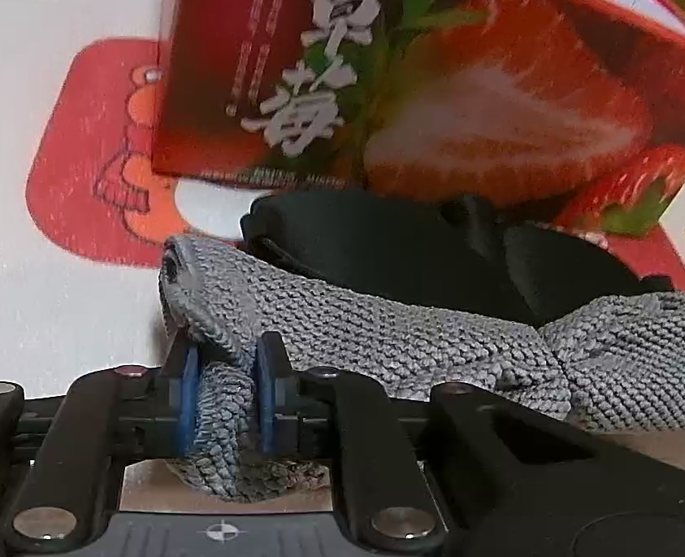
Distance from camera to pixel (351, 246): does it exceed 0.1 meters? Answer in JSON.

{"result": true}

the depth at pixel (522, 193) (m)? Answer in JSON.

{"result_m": 0.306}

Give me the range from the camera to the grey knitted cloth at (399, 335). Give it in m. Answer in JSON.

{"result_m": 0.180}

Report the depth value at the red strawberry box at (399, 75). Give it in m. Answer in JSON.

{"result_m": 0.239}

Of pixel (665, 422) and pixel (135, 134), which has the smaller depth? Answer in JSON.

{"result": "pixel (665, 422)"}

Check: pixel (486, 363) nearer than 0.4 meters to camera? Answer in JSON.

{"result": true}

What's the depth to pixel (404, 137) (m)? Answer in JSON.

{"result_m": 0.264}

